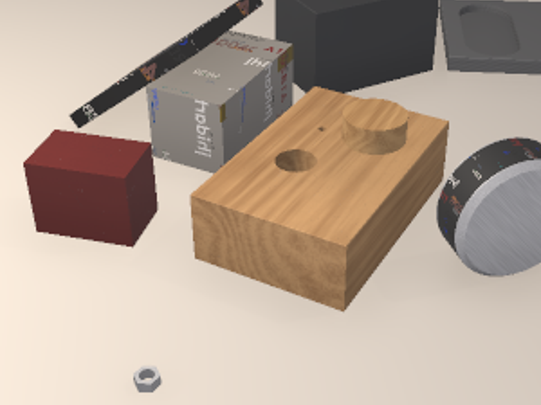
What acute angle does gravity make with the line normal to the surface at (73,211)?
around 90 degrees
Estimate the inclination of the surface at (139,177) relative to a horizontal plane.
around 89 degrees
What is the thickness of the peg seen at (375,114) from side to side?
around 4.3 cm
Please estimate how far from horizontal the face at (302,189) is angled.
around 0 degrees
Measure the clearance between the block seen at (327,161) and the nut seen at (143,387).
around 9.5 cm
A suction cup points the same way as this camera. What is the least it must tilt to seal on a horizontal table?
around 55 degrees
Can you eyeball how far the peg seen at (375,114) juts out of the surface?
around 1.8 cm
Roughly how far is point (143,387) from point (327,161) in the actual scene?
around 18.9 cm
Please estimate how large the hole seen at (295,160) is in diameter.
around 2.7 cm
